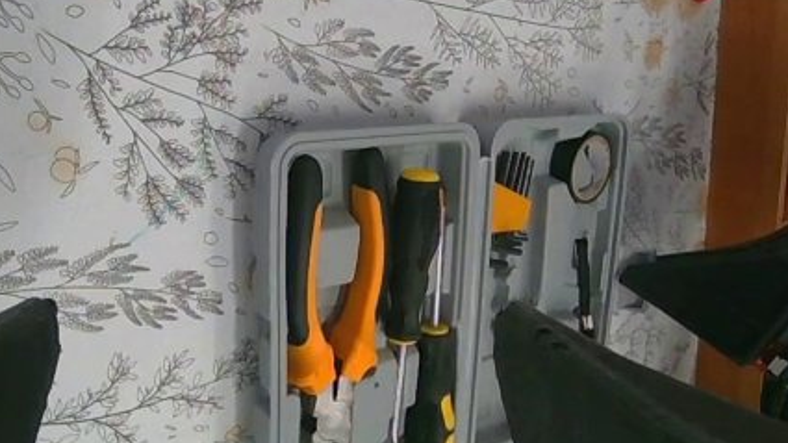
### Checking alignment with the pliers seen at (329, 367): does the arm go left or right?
Right

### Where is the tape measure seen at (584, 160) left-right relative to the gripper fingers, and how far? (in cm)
Right: 17.3 cm

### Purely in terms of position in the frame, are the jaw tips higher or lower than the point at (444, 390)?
Higher

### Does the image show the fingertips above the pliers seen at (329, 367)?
Yes

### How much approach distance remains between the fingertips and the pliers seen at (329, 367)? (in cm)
7.5 cm

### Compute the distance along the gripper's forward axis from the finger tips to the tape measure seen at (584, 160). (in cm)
20.7 cm

